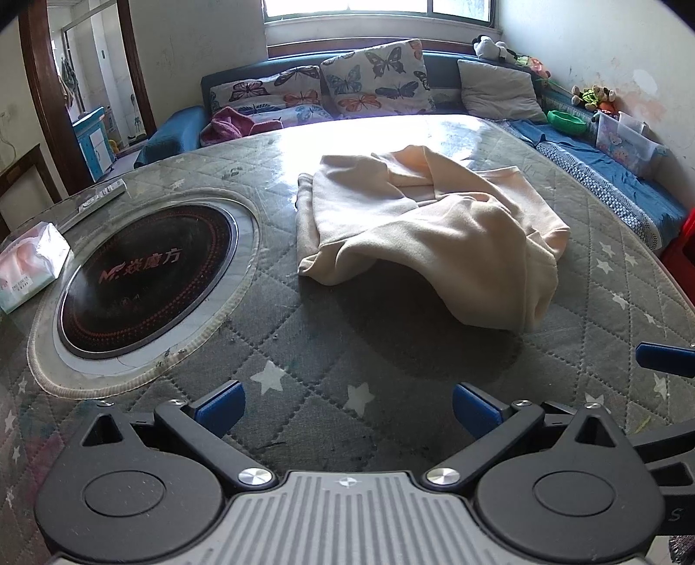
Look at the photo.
What's the length of the vector from the crumpled cream garment @ (429, 243) to the spot at (254, 144)?
16.6 in or so.
What depth would a depth sensor at the camera report for the round cooktop @ (145, 278)?
I'd say 10.8 in.
